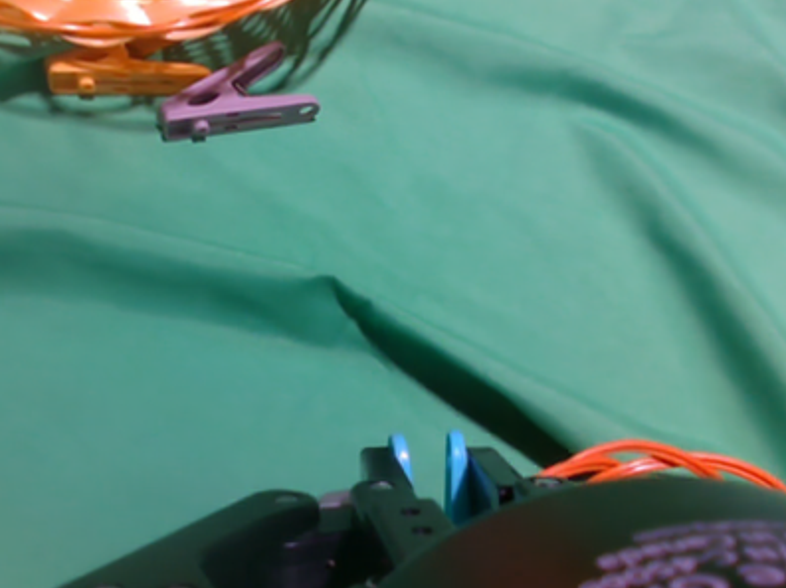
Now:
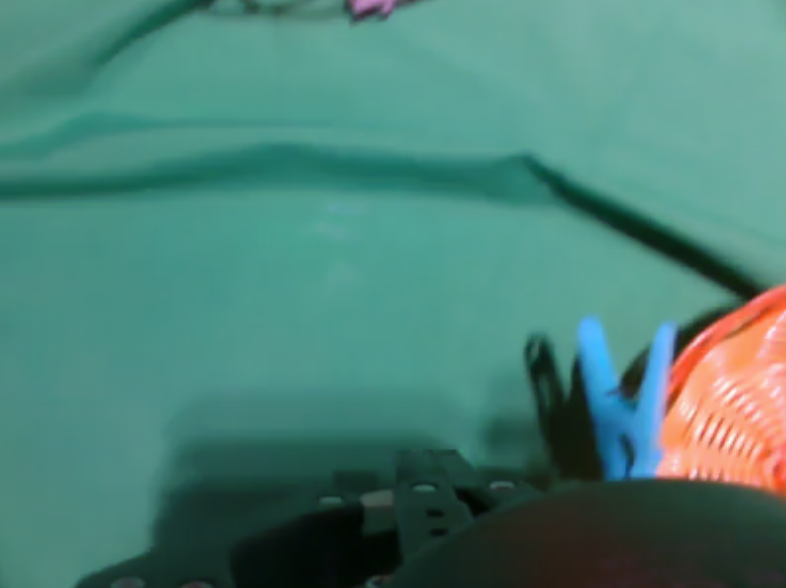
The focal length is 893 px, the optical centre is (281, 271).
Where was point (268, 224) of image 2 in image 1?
[28, 327]
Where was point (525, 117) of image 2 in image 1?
[337, 254]
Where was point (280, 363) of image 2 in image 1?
[9, 496]
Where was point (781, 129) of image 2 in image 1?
[601, 301]
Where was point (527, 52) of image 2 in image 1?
[344, 192]
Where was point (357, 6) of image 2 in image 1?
[170, 117]
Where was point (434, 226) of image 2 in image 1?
[225, 353]
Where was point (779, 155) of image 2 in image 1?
[600, 326]
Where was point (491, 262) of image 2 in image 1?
[286, 401]
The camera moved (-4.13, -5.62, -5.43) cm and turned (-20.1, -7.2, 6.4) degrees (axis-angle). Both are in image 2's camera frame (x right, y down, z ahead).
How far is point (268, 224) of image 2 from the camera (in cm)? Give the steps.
Match in image 1: (28, 327)
Lens distortion: small
Without the rotation = (28, 327) rotated by (20.1, 7.2, -6.4) degrees = (130, 32)
Shift in y = 32 - 224 = -192 px
Pixels from centre = 32 - 271 = -239 px
Depth = (focal length * move down - pixels from centre * move ahead) / shift = (893 * (-5.62) - (-239) * (-5.43)) / (-192) = (-5018.66 - 1297.77) / (-192) = -6316.43 / (-192) = 32.9 cm
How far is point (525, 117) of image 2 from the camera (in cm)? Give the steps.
Match in image 1: (337, 254)
Lens distortion: small
Without the rotation = (337, 254) rotated by (20.1, 7.2, -6.4) degrees = (439, -92)
Shift in y = -92 - 117 = -209 px
Pixels from centre = -92 - 271 = -363 px
Depth = (focal length * move down - pixels from centre * move ahead) / shift = (893 * (-5.62) - (-363) * (-5.43)) / (-209) = (-5018.66 - 1971.09) / (-209) = -6989.75 / (-209) = 33.4 cm
